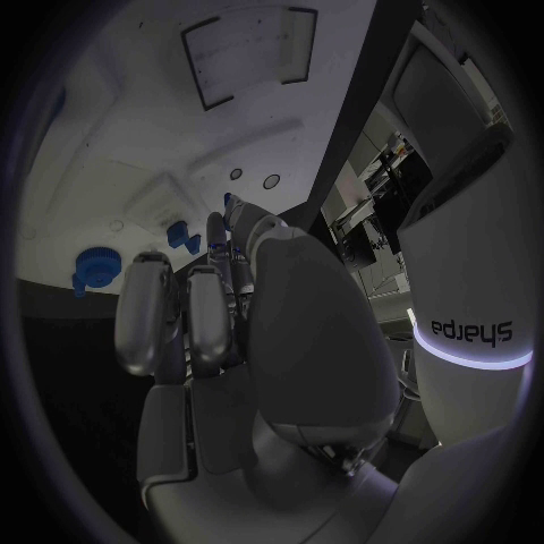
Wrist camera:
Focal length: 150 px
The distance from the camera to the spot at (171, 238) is 5.7 inches.
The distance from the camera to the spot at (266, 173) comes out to 6.3 inches.
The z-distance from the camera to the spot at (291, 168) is 6.8 inches.
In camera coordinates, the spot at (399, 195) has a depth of 28.0 inches.
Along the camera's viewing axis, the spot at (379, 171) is 32.1 inches out.
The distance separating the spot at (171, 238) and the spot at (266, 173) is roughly 4.7 inches.
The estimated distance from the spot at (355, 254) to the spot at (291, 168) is 53.2 inches.
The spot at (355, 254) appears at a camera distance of 50.2 inches.
